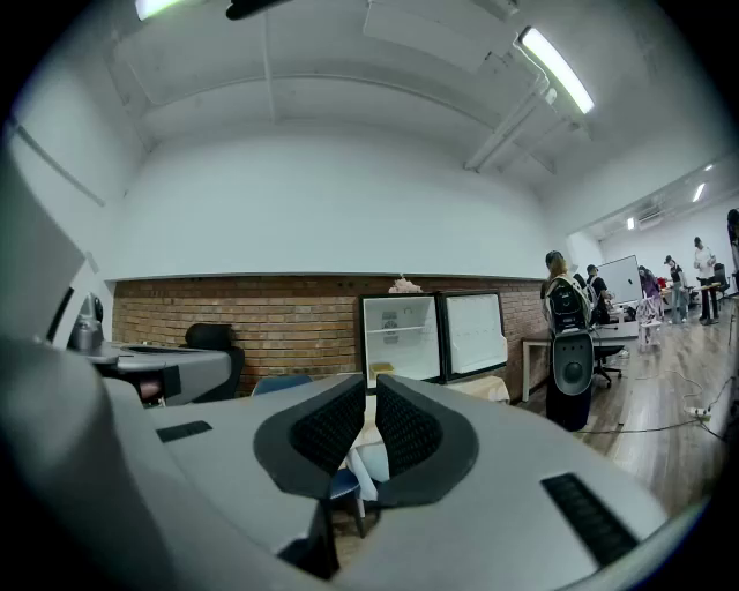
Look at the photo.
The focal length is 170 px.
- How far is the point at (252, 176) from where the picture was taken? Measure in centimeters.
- 112.4 cm
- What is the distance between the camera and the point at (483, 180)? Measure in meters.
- 1.814 m
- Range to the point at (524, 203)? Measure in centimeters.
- 201.6 cm
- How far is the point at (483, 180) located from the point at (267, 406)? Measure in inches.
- 107.6 in
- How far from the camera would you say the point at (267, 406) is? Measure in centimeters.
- 5.9 cm
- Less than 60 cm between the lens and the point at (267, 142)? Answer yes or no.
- no
